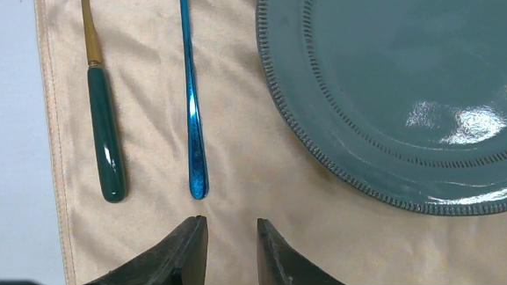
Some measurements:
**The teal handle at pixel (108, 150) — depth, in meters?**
about 0.204 m

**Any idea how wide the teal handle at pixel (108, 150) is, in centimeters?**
about 1.3 cm

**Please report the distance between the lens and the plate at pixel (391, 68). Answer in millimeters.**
about 195 mm

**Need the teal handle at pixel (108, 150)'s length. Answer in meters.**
about 0.082 m

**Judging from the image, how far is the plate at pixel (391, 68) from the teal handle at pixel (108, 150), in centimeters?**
about 17.1 cm

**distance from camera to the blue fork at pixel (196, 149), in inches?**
about 8.2 in

